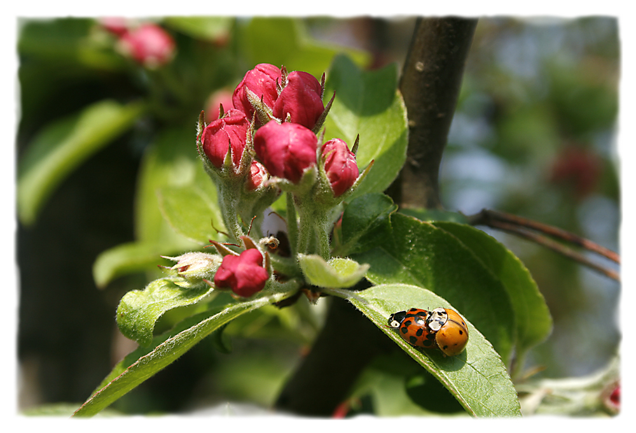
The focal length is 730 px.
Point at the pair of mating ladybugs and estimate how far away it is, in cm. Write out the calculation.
Location: (432, 329)
Edge pixels: (388, 319), (467, 337)
Span in pixels = √((467 - 388)² + (337 - 319)²) = 81 px
Actual span ≈ 1.1 cm
Distance from the camera = focal length × actual span / span in pixels = 730 × 1.1 / 81 = 9.9 cm
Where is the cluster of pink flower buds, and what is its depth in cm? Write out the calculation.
Location: (277, 151)
Edge pixels: (247, 295), (285, 69)
Span in pixels = √((285 - 247)² + (295 - 69)²) = 229 px
Actual span ≈ 3.0 cm
Distance from the camera = focal length × actual span / span in pixels = 730 × 3.0 / 229 = 9.6 cm
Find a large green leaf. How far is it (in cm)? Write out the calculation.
Location: (170, 351)
Edge pixels: (73, 414), (296, 286)
Span in pixels = √((296 - 73)² + (414 - 286)²) = 257 px
Actual span ≈ 3.4 cm
Distance from the camera = focal length × actual span / span in pixels = 730 × 3.4 / 257 = 9.7 cm
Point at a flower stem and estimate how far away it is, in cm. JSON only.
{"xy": [292, 224], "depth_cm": 10.5}
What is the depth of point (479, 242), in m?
0.111
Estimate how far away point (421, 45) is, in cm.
11.5
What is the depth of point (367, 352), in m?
0.128
